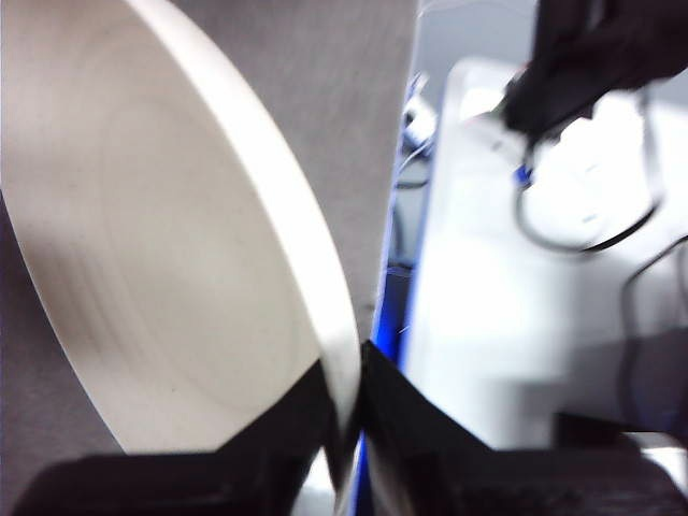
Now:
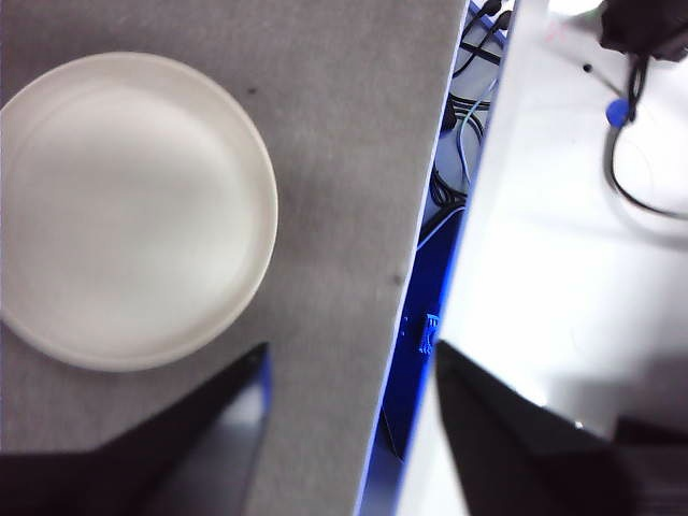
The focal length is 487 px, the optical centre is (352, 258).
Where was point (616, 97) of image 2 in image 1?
[518, 167]
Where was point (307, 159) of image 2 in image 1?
hidden
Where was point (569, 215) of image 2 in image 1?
[495, 251]
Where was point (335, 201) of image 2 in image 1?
hidden
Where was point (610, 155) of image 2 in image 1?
[516, 208]
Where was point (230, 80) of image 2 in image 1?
hidden
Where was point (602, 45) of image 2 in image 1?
[508, 128]
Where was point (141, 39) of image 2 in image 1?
hidden
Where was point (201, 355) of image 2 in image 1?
hidden
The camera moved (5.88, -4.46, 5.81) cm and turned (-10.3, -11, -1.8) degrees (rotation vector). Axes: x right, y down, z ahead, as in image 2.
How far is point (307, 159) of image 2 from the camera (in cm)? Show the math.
In image 1: hidden, so can't triangulate
Depth ~ 32.8 cm
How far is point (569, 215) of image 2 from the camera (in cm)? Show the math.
In image 1: (495, 251)
Lens distortion: small
With the camera's turn undone = (495, 251) rotated by (10.3, 11, 1.8) degrees = (610, 164)
Parallax in y = 164 - 215 = -51 px
Pixels from centre = 164 - 258 = -94 px
Depth = (focal length * move down - pixels from centre * move ahead) / parallax = (487 * (-4.46) - (-94) * 5.81) / (-51) = (-2172.02 - (-546.14)) / (-51) = -1625.88 / (-51) = 31.9 cm
